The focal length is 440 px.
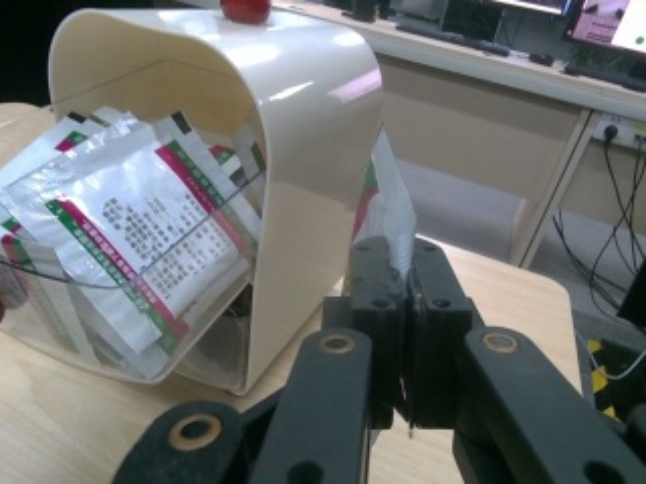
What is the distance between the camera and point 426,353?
7.6 cm

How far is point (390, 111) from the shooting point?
5.081 ft

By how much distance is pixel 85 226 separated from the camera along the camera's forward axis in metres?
0.158

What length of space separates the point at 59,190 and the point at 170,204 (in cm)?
3.9

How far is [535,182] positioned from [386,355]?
5.141ft

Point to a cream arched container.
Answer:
(257,132)

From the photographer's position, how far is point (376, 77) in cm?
28.9

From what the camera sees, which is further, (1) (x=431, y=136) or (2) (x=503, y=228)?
(2) (x=503, y=228)

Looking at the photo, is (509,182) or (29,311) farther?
(509,182)

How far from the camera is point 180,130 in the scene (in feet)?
0.662

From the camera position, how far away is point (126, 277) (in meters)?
0.162

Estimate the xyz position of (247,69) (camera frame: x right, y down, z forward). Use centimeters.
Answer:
(-3.0, -6.9, 17.8)

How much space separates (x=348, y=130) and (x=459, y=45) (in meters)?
1.453

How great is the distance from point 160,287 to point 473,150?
1483mm

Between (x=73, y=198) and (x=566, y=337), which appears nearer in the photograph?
(x=73, y=198)

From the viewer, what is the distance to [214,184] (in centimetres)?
20.2

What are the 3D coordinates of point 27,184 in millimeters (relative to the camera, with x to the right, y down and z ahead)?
(-103, -20, 159)

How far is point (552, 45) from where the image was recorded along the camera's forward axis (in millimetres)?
1775
